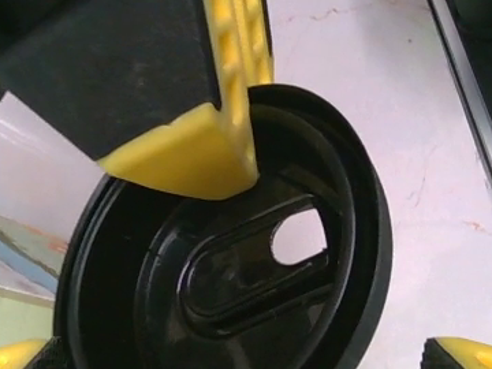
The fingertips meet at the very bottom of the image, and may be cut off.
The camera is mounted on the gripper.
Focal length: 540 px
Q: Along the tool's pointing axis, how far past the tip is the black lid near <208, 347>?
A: About 1.3 inches.
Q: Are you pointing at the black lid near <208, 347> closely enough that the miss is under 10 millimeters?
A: Nope.
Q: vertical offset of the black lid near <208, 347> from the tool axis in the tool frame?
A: Down 1.1 inches.
